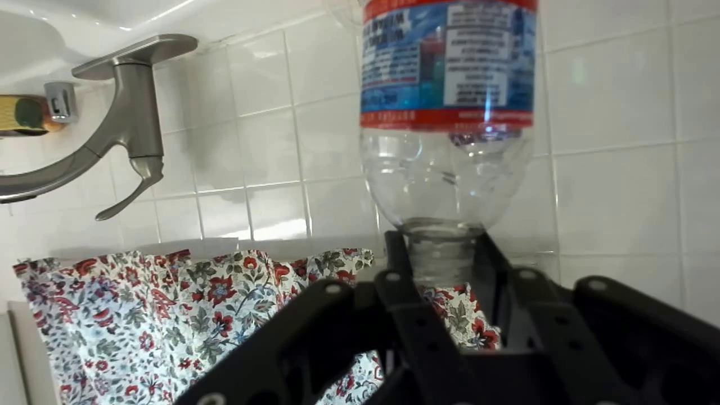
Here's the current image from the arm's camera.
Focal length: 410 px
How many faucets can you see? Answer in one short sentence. I can see one faucet.
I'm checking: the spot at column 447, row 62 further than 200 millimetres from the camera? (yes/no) no
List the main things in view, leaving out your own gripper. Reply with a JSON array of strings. ["plastic bottle", "faucet", "floral cloth", "tiled surface"]
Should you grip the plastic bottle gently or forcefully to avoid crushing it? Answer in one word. Gently
